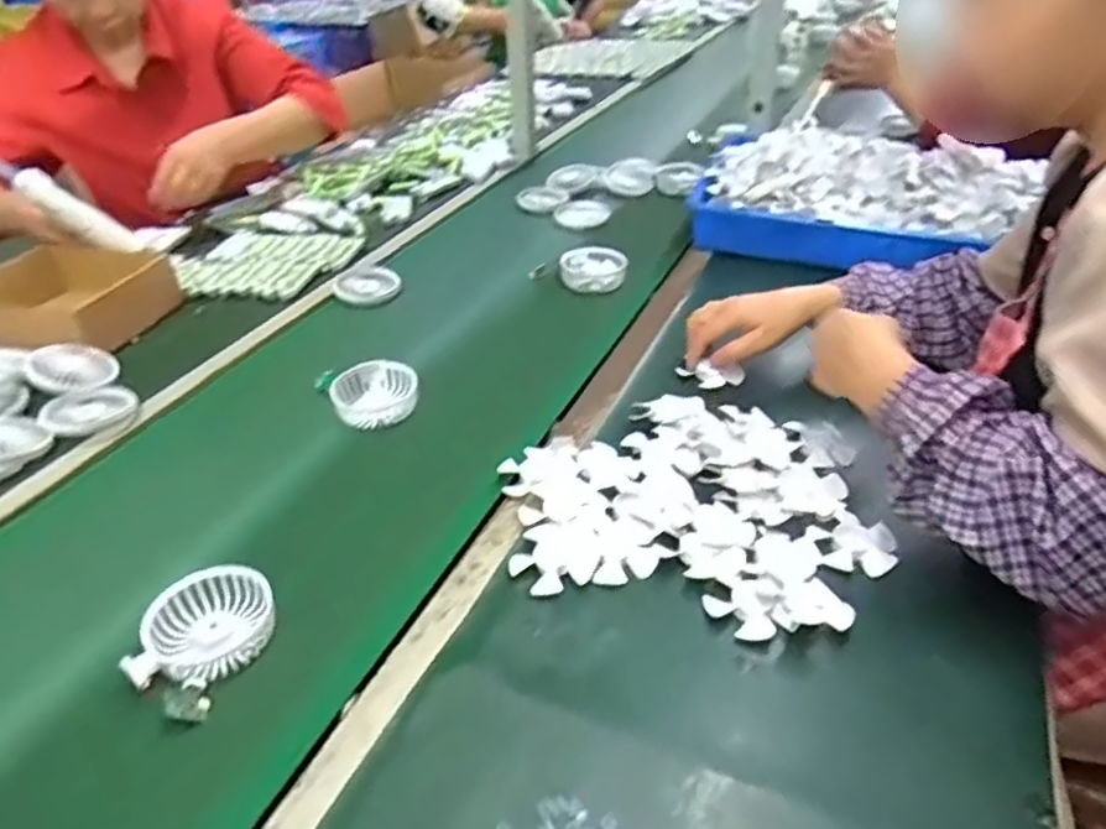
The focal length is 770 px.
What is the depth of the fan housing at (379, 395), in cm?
83.1
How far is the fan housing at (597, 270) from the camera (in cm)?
106.6
